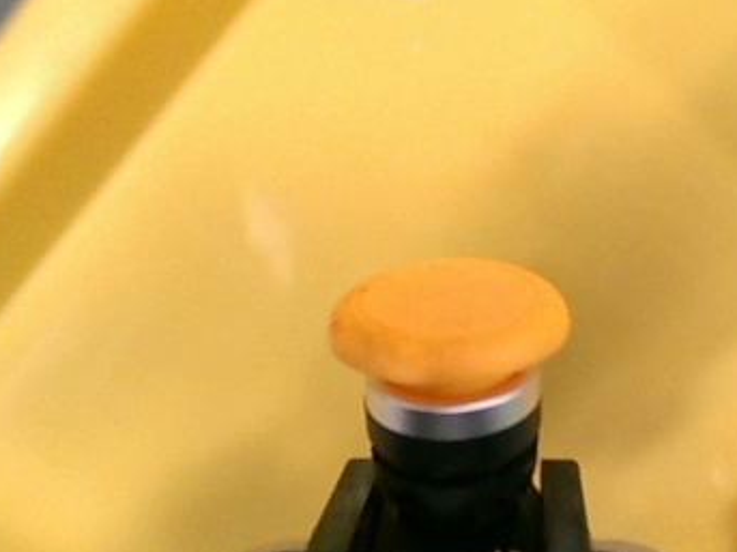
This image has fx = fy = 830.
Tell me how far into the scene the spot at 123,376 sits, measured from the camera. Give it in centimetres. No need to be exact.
Looks like 20 centimetres.

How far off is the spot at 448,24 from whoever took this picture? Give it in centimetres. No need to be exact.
17 centimetres from the camera.

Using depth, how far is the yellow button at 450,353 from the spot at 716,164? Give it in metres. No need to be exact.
I'd say 0.09 metres.

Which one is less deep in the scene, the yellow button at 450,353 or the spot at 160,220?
Going with the yellow button at 450,353.

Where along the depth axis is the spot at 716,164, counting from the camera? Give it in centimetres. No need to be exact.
I'd estimate 17 centimetres.

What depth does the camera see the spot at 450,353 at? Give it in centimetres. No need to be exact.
13 centimetres from the camera.

